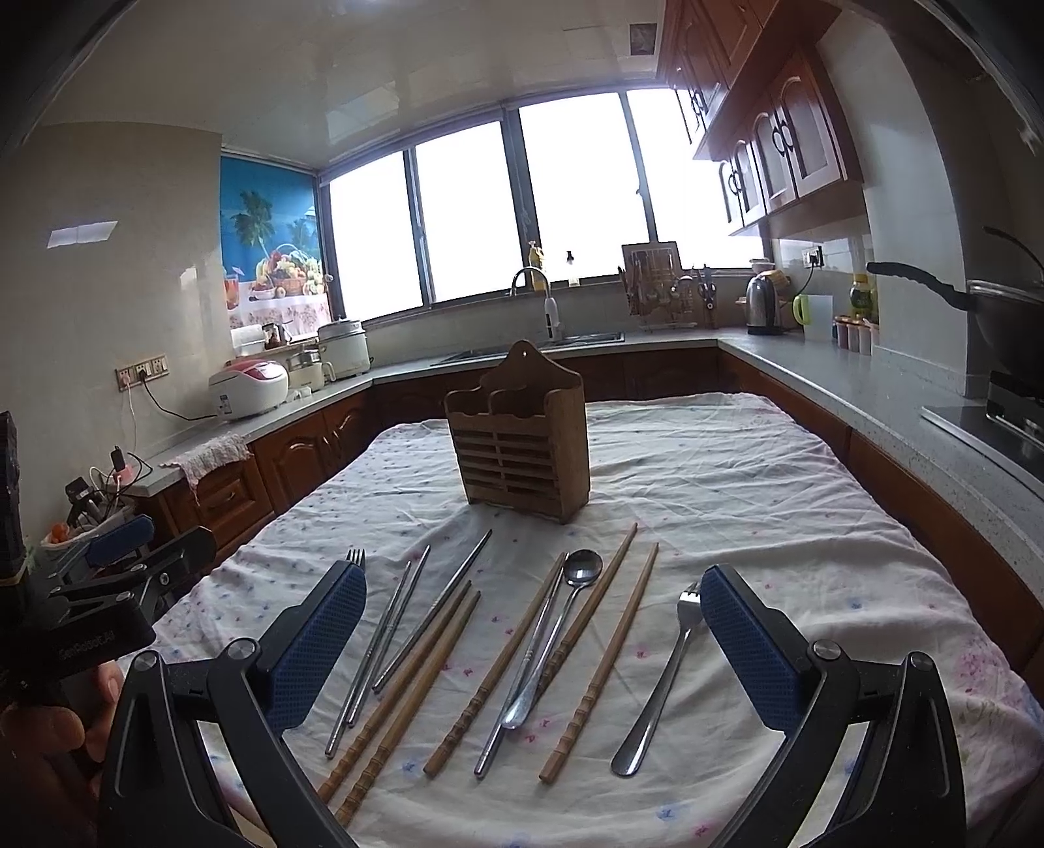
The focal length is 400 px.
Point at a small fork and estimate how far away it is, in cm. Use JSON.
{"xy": [660, 691], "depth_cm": 20.1}
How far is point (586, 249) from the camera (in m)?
1.963
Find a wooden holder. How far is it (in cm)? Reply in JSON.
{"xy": [522, 444], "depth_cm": 41.3}
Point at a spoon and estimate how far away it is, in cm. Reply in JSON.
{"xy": [555, 636], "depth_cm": 26.4}
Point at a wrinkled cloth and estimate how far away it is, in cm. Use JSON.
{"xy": [750, 495], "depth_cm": 39.5}
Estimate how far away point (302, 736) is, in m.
0.183
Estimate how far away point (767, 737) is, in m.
0.147
